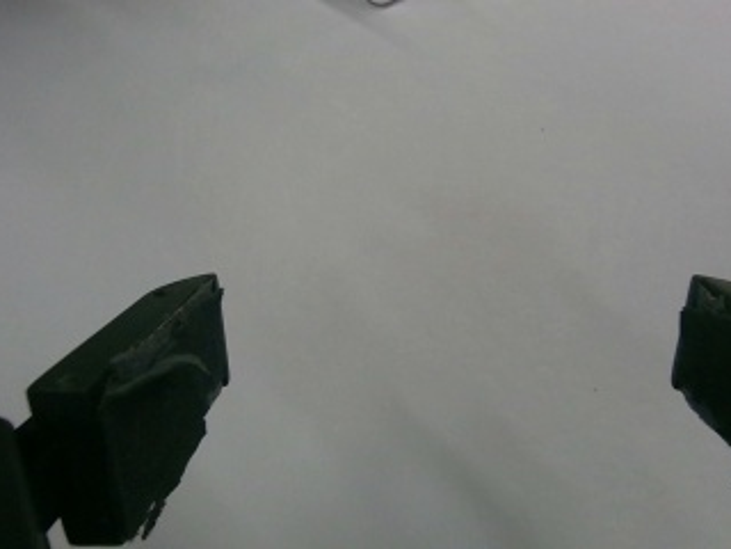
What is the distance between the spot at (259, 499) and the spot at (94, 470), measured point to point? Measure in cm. 10.8
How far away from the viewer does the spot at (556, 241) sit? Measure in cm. 20.8
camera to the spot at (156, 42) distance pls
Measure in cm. 30.1
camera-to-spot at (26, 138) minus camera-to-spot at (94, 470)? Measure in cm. 19.4
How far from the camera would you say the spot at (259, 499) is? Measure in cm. 16.0
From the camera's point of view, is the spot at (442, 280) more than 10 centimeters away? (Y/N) Y
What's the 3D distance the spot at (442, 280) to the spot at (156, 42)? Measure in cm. 23.1
